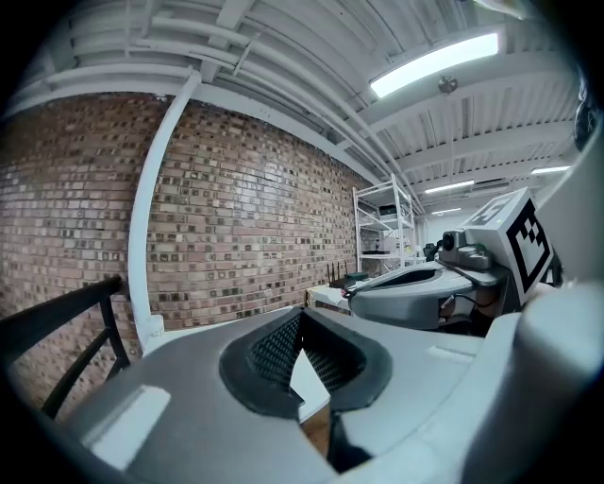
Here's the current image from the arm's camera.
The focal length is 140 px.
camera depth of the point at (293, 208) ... 1.300 m
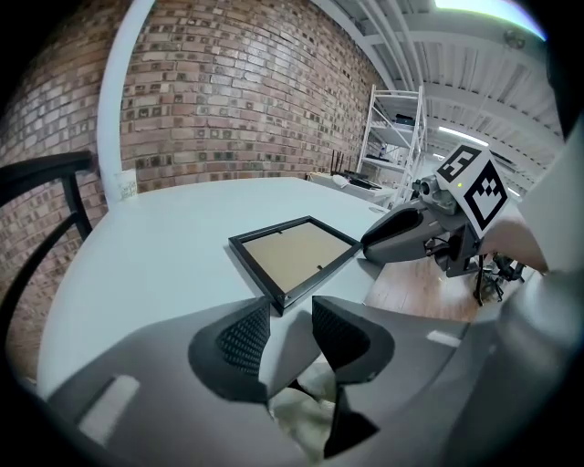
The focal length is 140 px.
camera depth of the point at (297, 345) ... 0.078 m
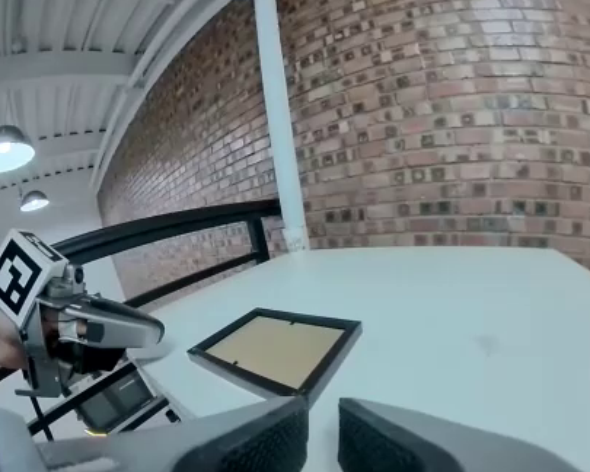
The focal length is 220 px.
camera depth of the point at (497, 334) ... 0.147 m
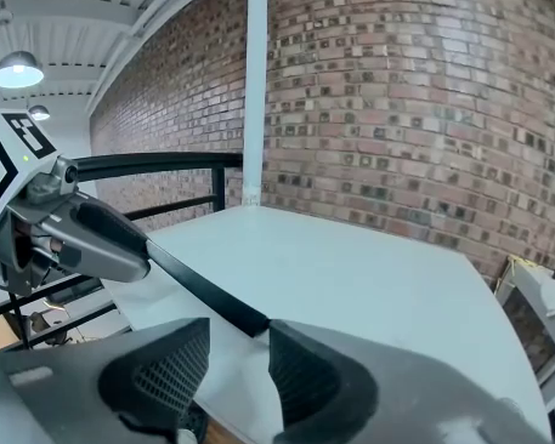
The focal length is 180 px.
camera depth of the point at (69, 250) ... 0.082 m
